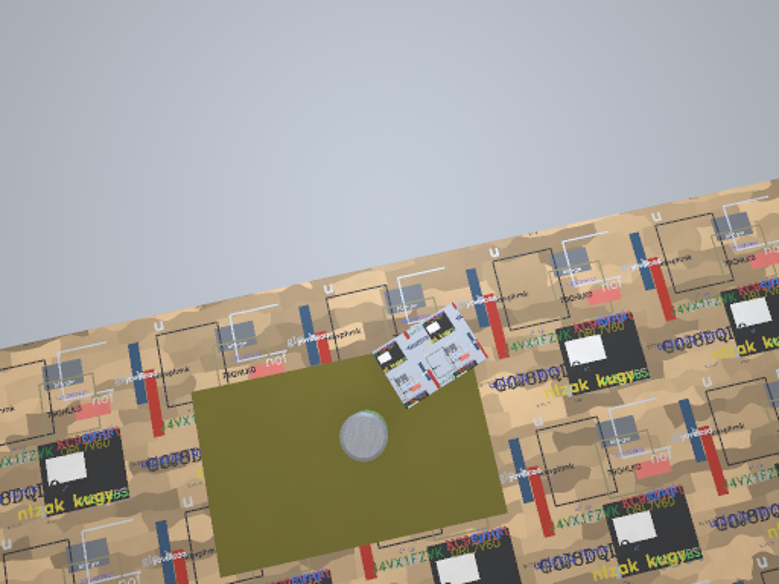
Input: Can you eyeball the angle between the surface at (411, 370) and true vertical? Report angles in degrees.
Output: 90 deg
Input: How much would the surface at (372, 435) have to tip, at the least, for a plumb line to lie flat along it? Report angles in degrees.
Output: 90 deg
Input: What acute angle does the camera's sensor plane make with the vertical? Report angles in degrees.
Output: 80 deg
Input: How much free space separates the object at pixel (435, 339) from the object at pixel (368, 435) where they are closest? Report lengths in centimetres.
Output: 3.1 cm
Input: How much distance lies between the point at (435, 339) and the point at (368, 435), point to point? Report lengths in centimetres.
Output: 18.6 cm
